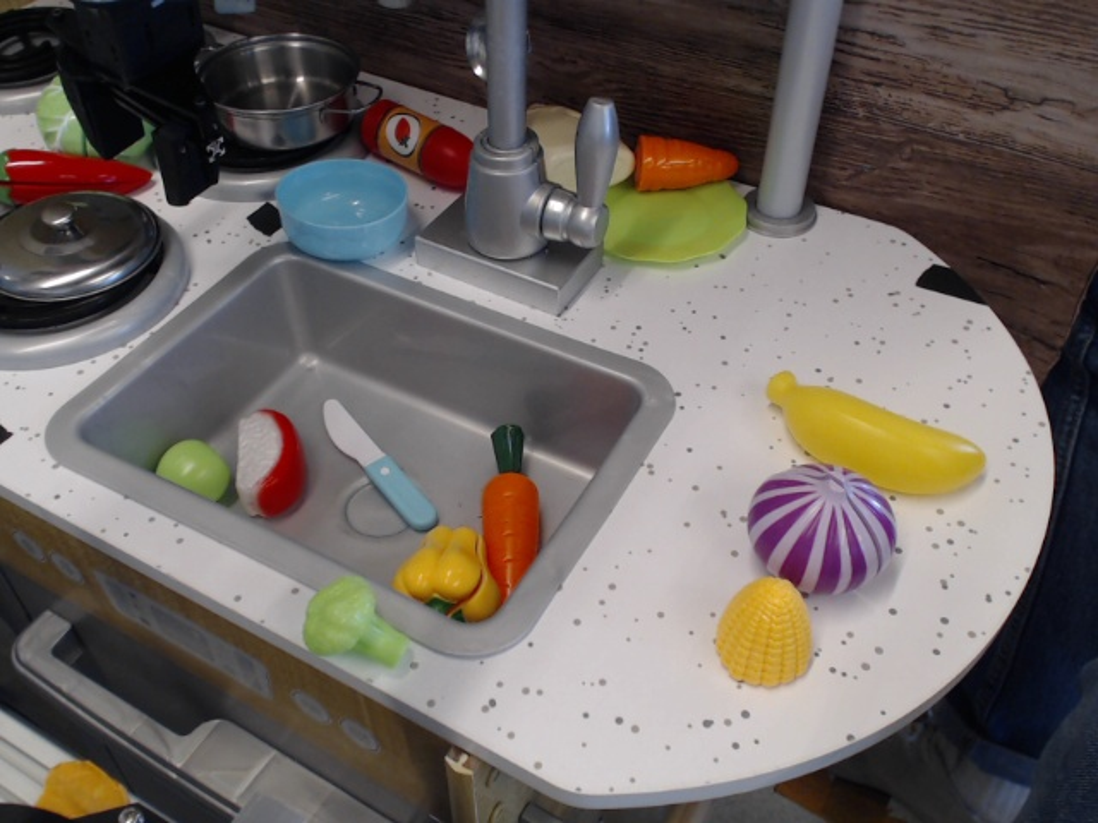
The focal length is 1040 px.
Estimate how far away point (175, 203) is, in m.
0.511
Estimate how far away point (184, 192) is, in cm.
50.1
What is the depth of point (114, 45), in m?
0.449
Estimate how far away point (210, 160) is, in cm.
48.1
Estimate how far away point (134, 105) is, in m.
0.487
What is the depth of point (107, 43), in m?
0.451
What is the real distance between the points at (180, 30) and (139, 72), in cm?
2.8
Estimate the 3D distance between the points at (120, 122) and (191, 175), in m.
0.056
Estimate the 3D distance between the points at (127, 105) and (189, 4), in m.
0.059
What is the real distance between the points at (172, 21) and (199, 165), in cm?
6.9
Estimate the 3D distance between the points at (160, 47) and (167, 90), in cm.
2.0
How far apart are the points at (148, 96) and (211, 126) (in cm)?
3.1
